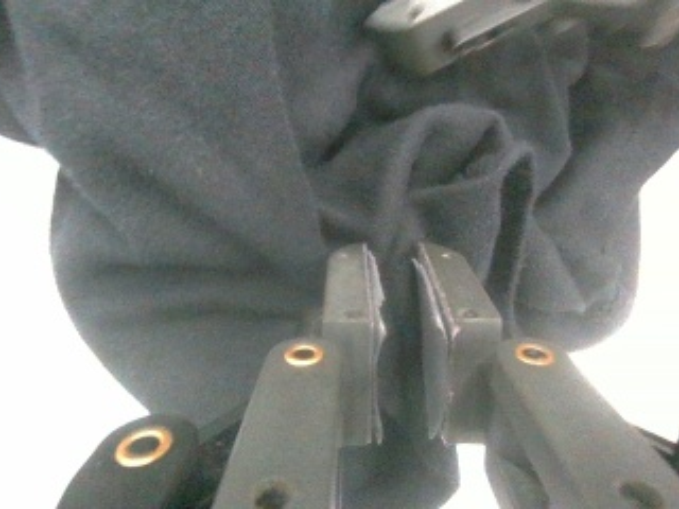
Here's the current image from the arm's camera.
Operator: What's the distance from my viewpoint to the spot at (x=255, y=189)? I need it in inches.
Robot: 3.9 in
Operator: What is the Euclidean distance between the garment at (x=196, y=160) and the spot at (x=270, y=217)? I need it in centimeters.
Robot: 1.9 cm
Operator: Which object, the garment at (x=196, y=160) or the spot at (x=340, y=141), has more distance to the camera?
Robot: The spot at (x=340, y=141)
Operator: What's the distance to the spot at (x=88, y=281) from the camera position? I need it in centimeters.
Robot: 10.0 cm
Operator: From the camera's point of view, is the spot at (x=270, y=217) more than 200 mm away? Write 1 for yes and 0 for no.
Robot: 0
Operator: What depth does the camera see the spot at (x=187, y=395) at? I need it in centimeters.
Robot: 10.8 cm
